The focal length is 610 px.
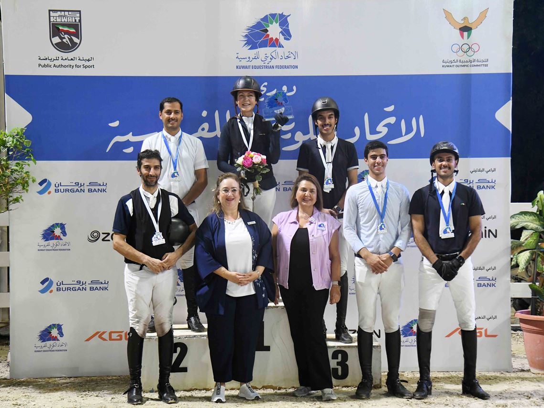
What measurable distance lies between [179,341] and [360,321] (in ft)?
4.63

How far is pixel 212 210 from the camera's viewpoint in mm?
4563

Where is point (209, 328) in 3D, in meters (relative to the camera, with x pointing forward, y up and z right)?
(4.39, -0.90, -0.45)

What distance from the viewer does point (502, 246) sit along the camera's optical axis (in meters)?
5.51

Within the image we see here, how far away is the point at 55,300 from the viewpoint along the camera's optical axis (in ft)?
17.8

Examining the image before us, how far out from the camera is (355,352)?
481cm

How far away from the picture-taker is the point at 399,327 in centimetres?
488

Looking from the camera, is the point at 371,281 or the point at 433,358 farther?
the point at 433,358

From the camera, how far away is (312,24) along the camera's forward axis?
5.45 metres

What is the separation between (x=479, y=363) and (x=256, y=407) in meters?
2.32

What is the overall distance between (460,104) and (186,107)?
8.13 ft

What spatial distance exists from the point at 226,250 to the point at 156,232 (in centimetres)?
52

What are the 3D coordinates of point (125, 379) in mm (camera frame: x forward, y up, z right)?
(5340, -1538, -1282)

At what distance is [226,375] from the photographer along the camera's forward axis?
4382mm

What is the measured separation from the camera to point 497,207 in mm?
5496

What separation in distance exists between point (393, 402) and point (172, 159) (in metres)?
2.57

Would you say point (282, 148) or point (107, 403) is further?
point (282, 148)

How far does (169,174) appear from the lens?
500 cm

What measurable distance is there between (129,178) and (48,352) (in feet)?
5.60

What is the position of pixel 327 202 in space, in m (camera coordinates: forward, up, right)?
(5.00, 0.01, 0.46)
